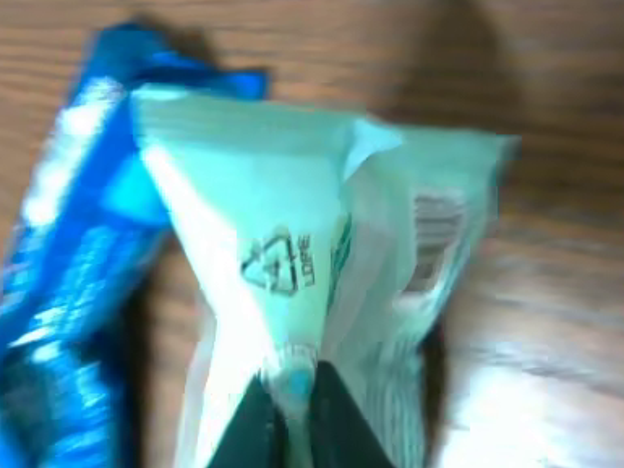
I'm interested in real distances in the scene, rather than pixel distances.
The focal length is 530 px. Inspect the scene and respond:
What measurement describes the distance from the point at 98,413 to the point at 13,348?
35 mm

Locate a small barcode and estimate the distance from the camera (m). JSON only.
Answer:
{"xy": [435, 235], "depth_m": 0.114}

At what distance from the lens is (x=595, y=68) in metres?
0.113

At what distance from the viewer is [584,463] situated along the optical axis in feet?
0.416

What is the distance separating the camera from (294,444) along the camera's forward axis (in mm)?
76

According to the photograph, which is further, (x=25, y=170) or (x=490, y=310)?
(x=25, y=170)

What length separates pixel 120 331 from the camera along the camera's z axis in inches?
7.32

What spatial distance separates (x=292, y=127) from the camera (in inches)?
3.94

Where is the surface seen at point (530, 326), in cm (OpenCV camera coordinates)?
(5.1, 2.2, 12.7)

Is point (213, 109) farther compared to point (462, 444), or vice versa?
point (462, 444)

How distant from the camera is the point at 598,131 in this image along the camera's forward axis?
0.115m

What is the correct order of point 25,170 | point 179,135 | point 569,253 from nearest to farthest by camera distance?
point 179,135
point 569,253
point 25,170

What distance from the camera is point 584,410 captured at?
0.411 feet

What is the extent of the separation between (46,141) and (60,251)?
0.221ft

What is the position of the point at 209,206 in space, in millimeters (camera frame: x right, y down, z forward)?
(-18, -5, 89)

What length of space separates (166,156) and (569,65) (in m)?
0.088

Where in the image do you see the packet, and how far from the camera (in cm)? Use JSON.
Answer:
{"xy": [313, 258], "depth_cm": 8.6}

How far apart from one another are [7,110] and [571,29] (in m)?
0.195

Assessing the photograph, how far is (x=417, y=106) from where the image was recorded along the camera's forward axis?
0.429 feet
